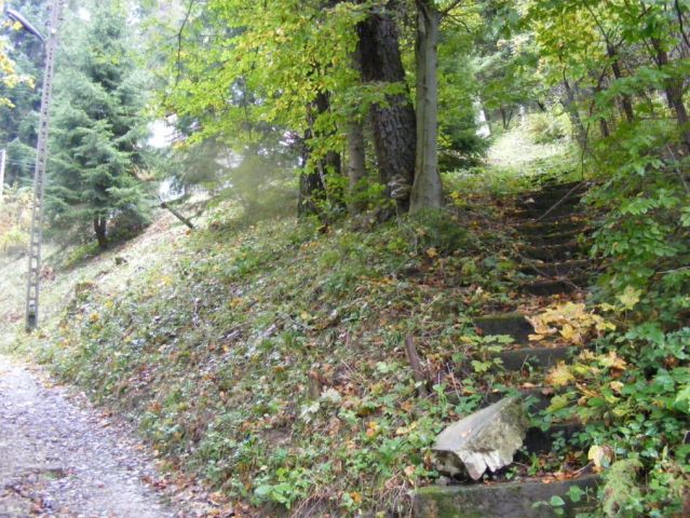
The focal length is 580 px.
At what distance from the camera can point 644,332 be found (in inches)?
159

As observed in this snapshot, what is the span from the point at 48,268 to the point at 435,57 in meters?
20.3

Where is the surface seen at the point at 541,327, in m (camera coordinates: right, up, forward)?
(1.66, -0.58, 4.85)

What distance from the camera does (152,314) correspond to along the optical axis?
11.7 m

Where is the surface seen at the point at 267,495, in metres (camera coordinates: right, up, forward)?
(-0.67, -2.03, 4.93)

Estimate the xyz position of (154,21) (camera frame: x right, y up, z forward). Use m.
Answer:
(-2.87, 3.60, 8.70)

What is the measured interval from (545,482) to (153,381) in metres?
6.68

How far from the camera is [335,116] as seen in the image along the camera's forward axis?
26.5ft

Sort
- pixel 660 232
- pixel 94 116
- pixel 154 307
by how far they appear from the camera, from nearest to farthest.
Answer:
1. pixel 660 232
2. pixel 154 307
3. pixel 94 116

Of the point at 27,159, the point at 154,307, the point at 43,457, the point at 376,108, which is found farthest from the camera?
the point at 27,159

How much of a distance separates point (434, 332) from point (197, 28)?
562 cm

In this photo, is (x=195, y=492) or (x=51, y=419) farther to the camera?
(x=51, y=419)

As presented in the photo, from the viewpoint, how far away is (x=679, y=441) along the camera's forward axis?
3.39 meters

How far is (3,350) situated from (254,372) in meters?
12.6

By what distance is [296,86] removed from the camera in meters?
8.38

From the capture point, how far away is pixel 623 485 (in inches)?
129

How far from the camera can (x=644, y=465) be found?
134 inches

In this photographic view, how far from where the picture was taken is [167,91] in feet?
31.8

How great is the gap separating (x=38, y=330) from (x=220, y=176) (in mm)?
7190

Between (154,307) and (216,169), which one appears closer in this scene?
(154,307)

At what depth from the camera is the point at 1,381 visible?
11430 mm

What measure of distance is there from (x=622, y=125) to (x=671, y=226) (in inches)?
42.1

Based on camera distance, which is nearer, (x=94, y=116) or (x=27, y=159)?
(x=94, y=116)
